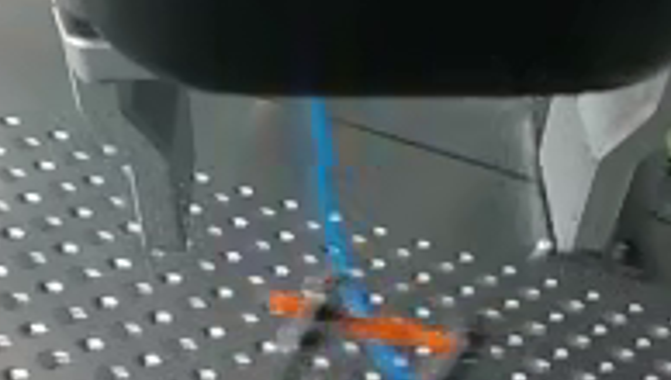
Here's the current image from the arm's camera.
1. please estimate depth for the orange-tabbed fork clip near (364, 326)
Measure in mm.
I'd estimate 403 mm.
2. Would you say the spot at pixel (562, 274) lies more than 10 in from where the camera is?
yes
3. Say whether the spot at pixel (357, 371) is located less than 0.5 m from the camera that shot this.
yes
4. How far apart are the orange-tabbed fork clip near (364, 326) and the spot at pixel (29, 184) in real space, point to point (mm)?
Roughly 139 mm in a straight line.
